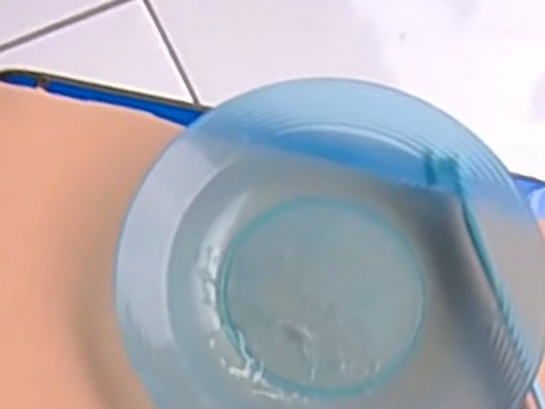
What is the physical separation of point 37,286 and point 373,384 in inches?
4.52

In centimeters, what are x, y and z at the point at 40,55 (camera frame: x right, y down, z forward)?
(-15.4, -9.9, 60.5)

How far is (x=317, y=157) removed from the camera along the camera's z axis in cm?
31.5

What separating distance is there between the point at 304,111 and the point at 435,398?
102mm

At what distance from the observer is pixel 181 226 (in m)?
0.299

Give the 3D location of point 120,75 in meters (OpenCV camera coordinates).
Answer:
(-0.102, -0.086, 0.619)

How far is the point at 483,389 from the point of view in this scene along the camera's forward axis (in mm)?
290

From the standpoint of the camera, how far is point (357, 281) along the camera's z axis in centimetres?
31.3

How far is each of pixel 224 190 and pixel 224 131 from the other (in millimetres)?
19

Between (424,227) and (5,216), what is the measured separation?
0.463ft

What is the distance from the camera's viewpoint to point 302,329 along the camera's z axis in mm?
303

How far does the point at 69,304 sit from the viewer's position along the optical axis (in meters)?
0.302

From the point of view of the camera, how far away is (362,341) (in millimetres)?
305

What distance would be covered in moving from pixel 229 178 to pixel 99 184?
0.149 feet

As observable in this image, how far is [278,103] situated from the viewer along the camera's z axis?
0.309 m

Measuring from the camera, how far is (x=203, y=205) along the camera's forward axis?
0.994ft

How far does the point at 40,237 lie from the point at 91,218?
0.061ft

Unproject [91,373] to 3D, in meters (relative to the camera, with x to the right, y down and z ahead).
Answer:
(-0.059, 0.055, 0.296)
